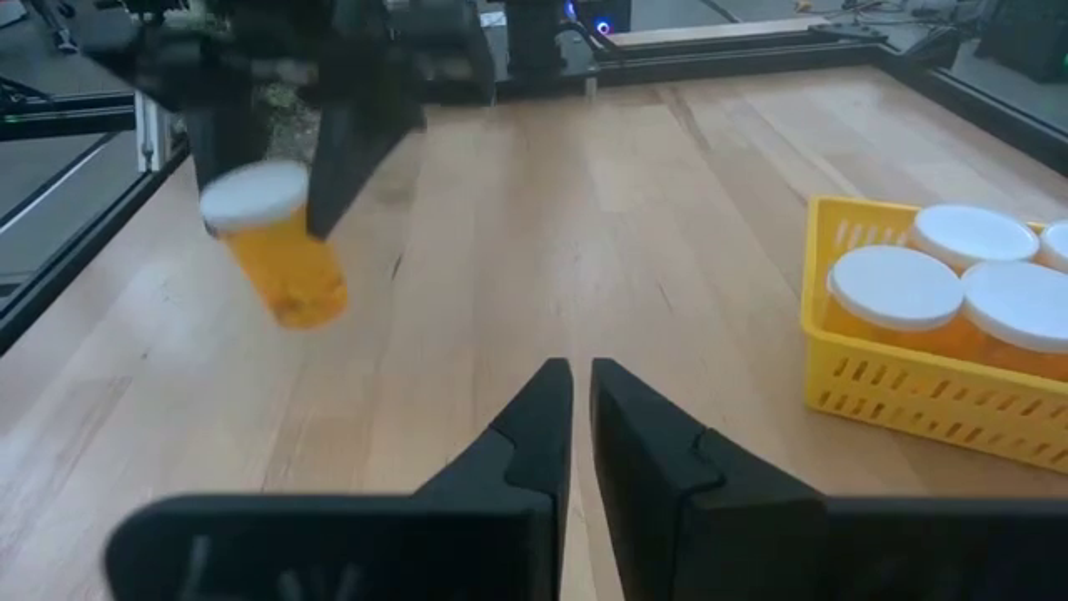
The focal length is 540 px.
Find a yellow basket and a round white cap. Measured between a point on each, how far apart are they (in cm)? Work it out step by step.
Yellow basket: pixel (980, 408), depth ≈ 20.5 cm
Round white cap: pixel (254, 197), depth ≈ 21.6 cm
Difference across the image ≈ 29.4 cm
Depth difference = 21.6 − 20.5 = 1.1 cm
Distance = √(difference across the image² + depth difference²) = √(29.4² + 1.1²) = 29.4 cm
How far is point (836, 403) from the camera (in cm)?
23.7
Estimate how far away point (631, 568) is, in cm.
8.5
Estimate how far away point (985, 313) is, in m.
0.197
